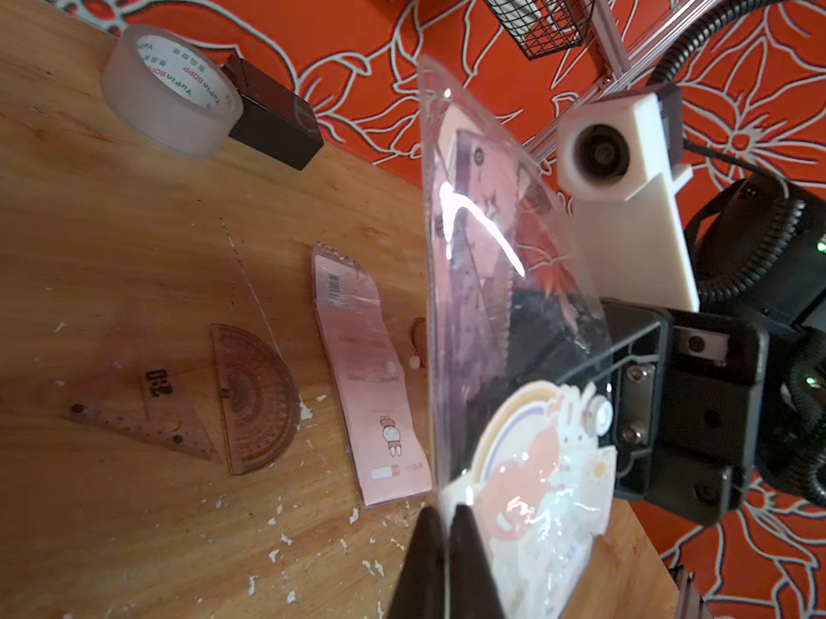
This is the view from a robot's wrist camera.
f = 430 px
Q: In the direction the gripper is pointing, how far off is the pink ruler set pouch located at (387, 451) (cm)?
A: roughly 19 cm
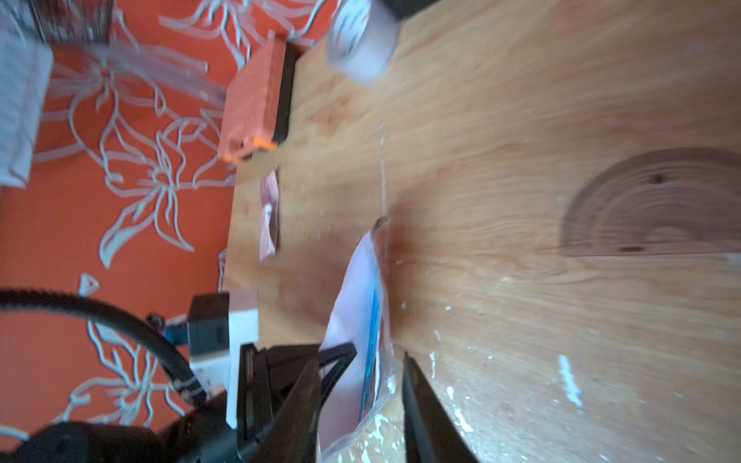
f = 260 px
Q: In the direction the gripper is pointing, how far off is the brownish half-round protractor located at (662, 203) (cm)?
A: roughly 8 cm
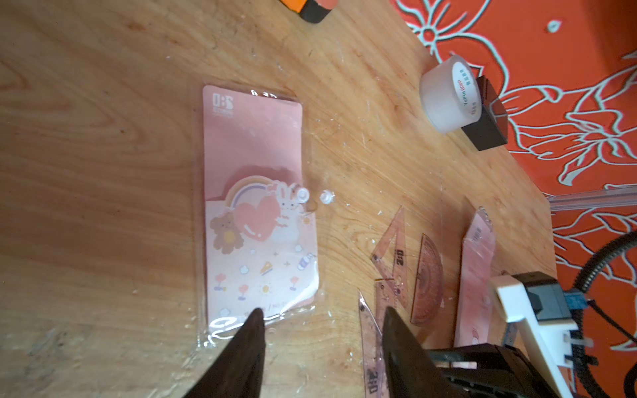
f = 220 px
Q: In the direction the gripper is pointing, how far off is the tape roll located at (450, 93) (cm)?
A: roughly 27 cm
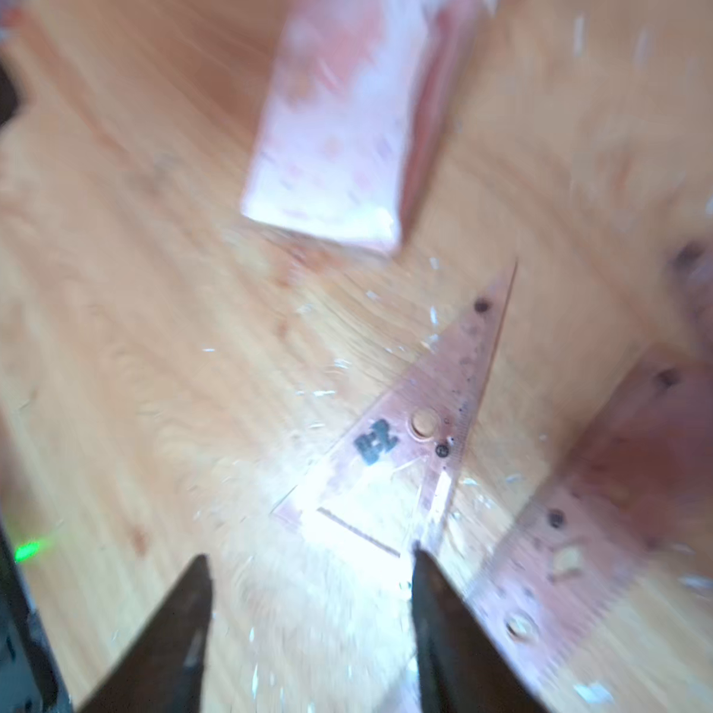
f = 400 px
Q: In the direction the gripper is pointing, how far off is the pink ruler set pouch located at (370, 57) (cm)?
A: roughly 12 cm
